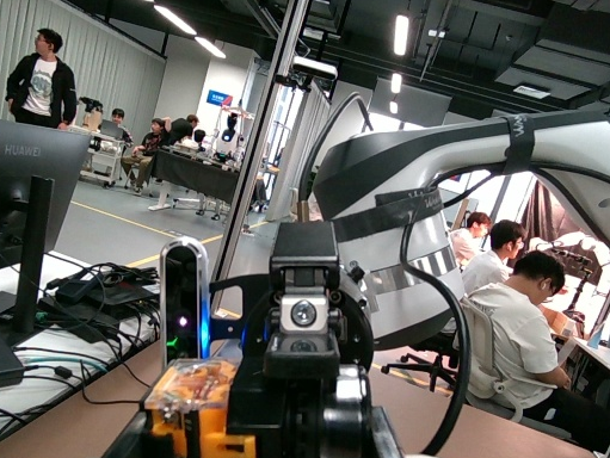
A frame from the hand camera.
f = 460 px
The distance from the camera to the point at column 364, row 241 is 36 cm.
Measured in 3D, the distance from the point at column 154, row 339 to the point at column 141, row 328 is 5 cm.
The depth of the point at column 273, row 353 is 13 cm.
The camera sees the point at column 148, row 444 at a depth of 14 cm.
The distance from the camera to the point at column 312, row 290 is 16 cm.
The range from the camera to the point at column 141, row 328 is 109 cm.
